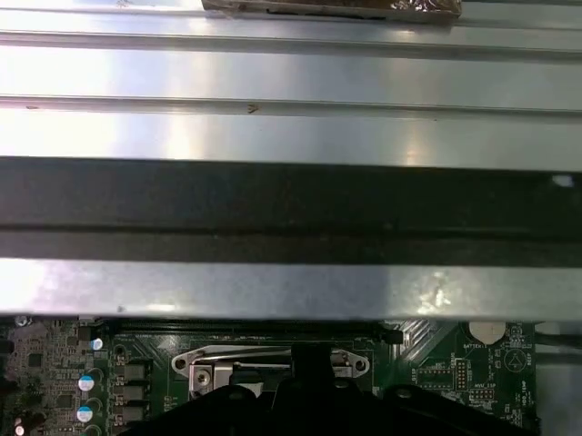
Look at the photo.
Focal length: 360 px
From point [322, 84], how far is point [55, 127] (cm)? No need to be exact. Approximately 16 cm.
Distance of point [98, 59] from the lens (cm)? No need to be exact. Roughly 22 cm from the viewpoint.
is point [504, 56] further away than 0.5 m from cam no
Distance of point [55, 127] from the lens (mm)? Roughly 214 mm.
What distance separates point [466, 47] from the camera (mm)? Point [466, 47] sits about 225 mm away.
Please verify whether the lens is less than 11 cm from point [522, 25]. no
